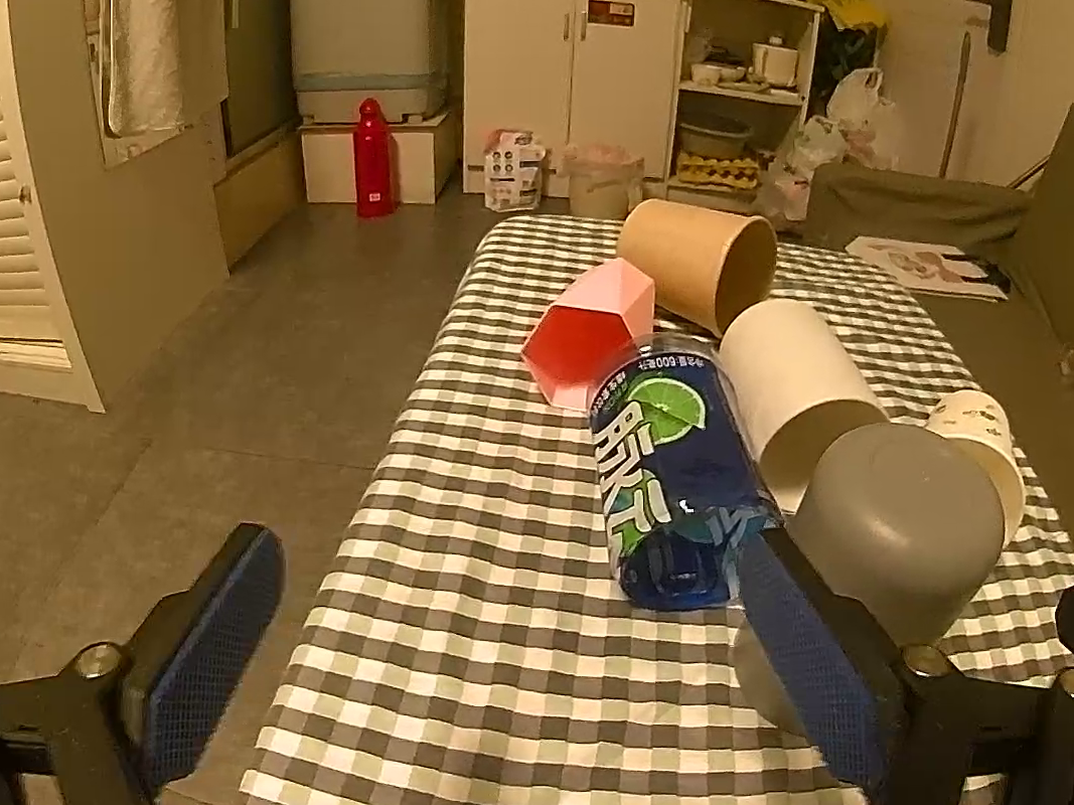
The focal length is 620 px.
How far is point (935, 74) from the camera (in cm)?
146.4
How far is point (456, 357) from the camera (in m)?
0.378
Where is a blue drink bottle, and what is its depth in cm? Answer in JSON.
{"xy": [673, 479], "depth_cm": 21.0}
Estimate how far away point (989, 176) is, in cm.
125.0
